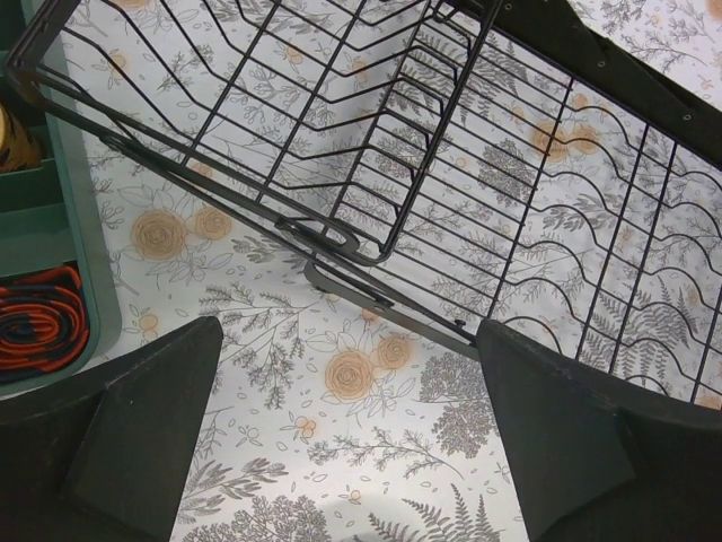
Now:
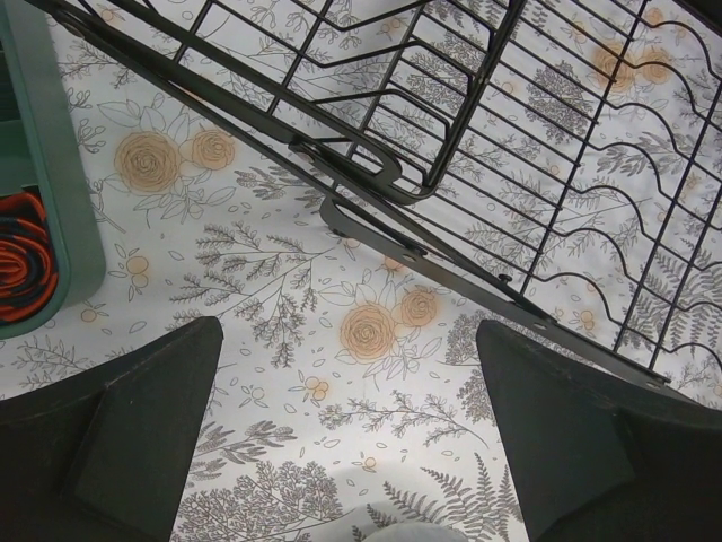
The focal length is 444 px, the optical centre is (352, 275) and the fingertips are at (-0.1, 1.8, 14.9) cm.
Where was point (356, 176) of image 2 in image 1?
[327, 246]
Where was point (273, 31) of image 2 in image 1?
[263, 127]
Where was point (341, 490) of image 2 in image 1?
[329, 522]
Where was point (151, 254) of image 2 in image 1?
[160, 312]
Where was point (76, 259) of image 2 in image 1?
[102, 318]
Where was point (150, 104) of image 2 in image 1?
[161, 187]
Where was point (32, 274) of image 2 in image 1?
[62, 332]
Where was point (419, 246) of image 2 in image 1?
[386, 299]
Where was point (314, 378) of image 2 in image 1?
[302, 418]
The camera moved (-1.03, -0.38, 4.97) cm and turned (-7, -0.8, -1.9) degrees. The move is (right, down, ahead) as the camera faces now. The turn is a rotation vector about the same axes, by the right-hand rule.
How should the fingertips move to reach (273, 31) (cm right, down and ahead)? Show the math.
Same point in image 1: (263, 127)
Lens distortion: small, but there's too little parallax to triangulate reliably
Depth by eye ≈ 29.3 cm
Right of the camera ≈ -5.2 cm
Down from the camera ≈ -16.3 cm
Offset = (right, down, depth) − fingertips = (-5.2, -16.3, 29.3) − (-0.1, 1.8, 14.9) = (-5.1, -18.1, 14.4) cm
Would closing now pinch that exact spot? no
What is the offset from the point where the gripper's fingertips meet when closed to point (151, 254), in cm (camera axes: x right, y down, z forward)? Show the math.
Same point in image 1: (160, 312)
Lens distortion: small
With the camera's turn undone = (160, 312) rotated by (7, 0.8, 1.9) degrees = (167, 251)
Disparity in x = 167 − 151 = 16 px
Pixels from centre = 167 − 352 = -185 px
Depth = (focal length × move right − pixels from centre × move ahead) ÷ disparity = (444 × (-1.03) − (-185) × 4.97) ÷ 16 = (-457.32 − (-919.45)) ÷ 16 = 462.13 ÷ 16 = 28.9 cm
Right of the camera = (x − centre x) × depth ÷ focal length = (151 − 352) × 28.9 ÷ 444 = -13.1 cm
Down from the camera = (y − centre y) × depth ÷ focal length = (254 − 275) × 28.9 ÷ 444 = -1.4 cm
Offset = (right, down, depth) − fingertips = (-13.1, -1.4, 28.9) − (-0.1, 1.8, 14.9) = (-13.0, -3.2, 14.0) cm
Would closing now pinch that exact spot? no
